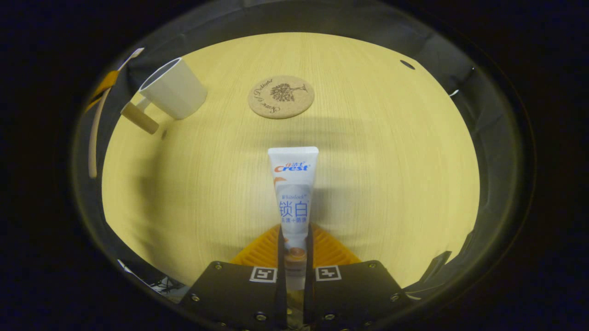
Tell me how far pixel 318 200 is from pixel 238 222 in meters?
0.089

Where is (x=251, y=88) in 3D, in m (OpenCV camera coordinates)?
(-0.061, -0.129, 0.171)

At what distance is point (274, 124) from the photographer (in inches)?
6.28

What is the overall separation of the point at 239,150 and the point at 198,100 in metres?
0.115

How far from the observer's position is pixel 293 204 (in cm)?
10.5

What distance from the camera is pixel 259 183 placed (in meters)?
0.147

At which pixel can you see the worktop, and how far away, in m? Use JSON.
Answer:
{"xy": [368, 151], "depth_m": 0.154}

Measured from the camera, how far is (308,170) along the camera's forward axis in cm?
10.9

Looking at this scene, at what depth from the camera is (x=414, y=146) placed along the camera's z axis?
156 mm

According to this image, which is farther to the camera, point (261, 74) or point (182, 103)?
point (261, 74)

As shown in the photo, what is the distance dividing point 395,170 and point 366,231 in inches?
3.51

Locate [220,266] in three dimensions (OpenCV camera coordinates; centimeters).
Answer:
(-4.4, 6.6, 6.1)

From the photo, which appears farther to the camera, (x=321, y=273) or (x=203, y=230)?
(x=203, y=230)

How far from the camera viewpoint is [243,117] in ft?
0.529

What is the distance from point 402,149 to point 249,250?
0.211 m

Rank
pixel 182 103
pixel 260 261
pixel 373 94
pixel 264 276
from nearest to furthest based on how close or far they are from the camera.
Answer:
1. pixel 264 276
2. pixel 260 261
3. pixel 182 103
4. pixel 373 94

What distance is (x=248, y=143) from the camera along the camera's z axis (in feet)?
0.509

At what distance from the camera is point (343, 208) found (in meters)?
0.143
